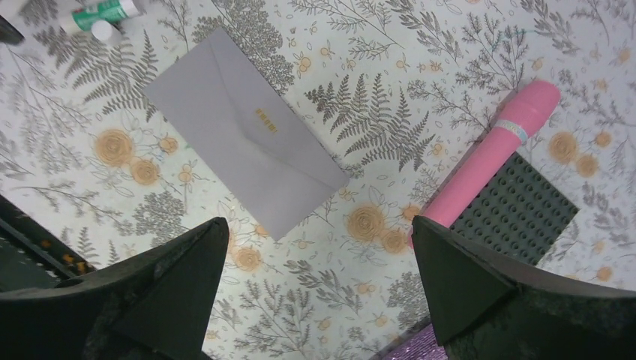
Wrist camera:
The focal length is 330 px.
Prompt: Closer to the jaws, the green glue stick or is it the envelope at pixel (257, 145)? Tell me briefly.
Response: Should be the envelope.

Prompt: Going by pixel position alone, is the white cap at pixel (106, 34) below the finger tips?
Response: No.

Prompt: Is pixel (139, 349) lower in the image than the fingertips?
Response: Yes.

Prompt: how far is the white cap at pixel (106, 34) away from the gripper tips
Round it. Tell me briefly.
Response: 13 inches from the fingertips.

